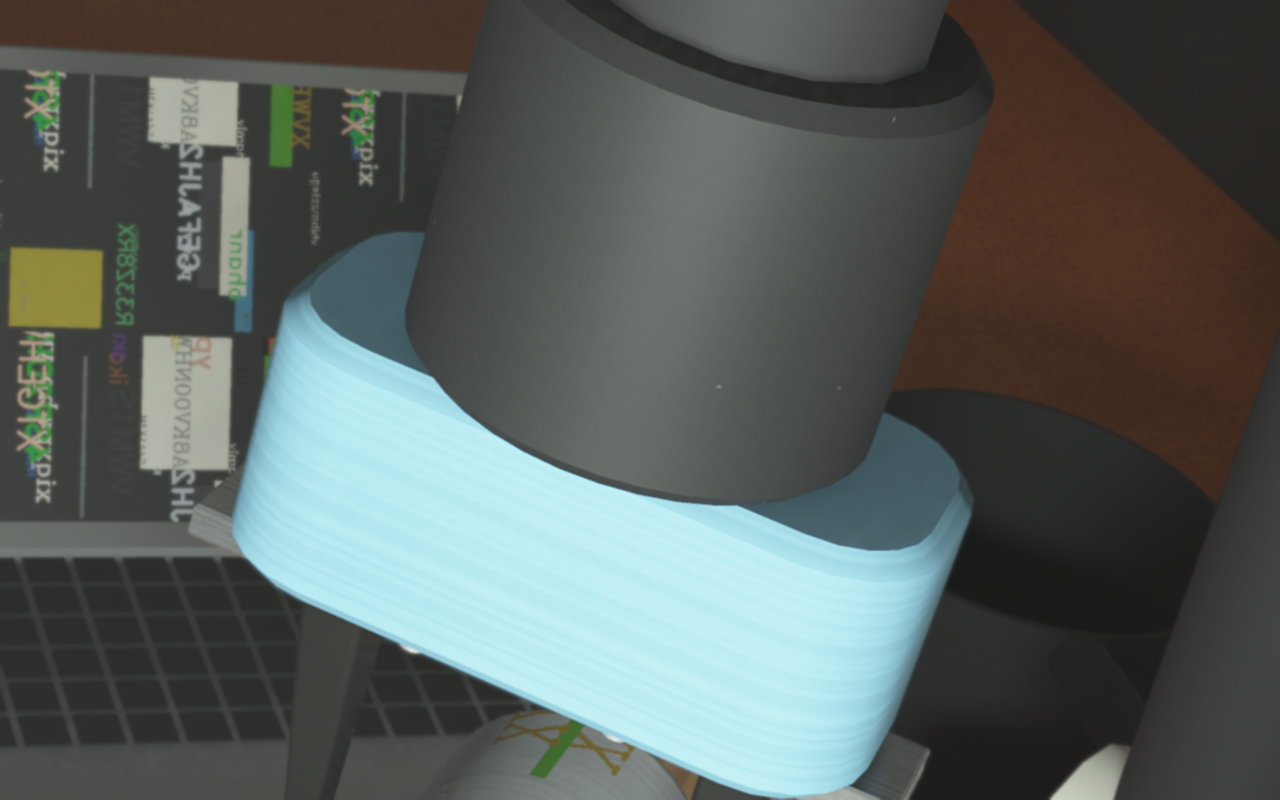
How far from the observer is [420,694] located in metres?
1.163

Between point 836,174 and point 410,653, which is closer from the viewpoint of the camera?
point 836,174

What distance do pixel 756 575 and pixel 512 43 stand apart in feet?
0.272

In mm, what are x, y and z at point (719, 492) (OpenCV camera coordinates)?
(11, 13, 447)

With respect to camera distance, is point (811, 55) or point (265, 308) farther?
point (265, 308)

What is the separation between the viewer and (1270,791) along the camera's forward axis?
811 mm

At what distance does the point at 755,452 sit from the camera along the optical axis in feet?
1.461

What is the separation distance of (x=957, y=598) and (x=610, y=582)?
2.286 ft

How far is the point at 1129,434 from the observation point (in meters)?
1.492

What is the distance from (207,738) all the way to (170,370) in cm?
16.2

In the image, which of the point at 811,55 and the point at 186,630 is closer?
the point at 811,55

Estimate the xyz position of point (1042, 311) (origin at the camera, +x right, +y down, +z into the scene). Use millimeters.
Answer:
(200, -44, 1583)

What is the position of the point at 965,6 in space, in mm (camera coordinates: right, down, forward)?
(195, -236, 1914)

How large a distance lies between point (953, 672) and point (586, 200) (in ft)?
2.463

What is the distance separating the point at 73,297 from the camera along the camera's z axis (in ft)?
3.898

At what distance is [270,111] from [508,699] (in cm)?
24.3

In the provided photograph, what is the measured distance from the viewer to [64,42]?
1.586m

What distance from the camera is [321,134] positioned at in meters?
1.225

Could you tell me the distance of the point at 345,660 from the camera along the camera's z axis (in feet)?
1.660

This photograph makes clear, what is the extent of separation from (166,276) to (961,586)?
0.360 metres

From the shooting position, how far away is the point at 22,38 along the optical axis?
1.579 meters
